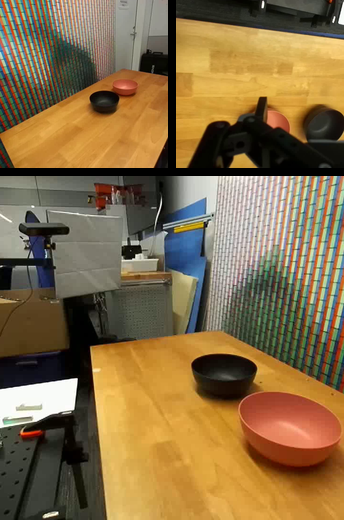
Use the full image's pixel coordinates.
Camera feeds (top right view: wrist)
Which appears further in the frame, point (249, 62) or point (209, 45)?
point (249, 62)

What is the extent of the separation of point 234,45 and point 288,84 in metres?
0.228

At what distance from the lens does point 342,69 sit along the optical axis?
2.067 feet

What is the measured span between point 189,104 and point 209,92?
7.1 centimetres

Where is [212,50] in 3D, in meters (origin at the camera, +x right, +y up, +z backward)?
(-0.138, 0.099, -0.525)

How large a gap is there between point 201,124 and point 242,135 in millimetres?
530

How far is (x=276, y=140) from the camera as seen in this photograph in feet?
0.284

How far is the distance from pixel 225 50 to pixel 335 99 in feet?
1.521

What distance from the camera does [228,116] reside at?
0.608 metres

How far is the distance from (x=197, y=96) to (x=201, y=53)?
0.447ft

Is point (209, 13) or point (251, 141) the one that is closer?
point (251, 141)

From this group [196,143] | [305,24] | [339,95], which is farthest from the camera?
[305,24]

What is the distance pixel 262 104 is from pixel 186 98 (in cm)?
47.9

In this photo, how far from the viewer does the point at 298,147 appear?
8.1 centimetres

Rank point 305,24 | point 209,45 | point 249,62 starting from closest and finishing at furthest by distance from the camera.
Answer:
point 209,45
point 249,62
point 305,24

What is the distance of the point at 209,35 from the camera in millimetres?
509

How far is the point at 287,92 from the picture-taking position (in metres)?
0.620

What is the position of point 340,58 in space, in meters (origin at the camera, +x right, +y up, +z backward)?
(0.304, 0.096, -0.612)

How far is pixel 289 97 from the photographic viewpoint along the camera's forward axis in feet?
2.060

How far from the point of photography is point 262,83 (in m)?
0.590

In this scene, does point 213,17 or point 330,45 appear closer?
point 330,45

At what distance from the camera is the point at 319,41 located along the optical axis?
22.62 inches

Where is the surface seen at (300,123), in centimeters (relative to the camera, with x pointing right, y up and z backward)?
(16.5, -16.0, -67.7)
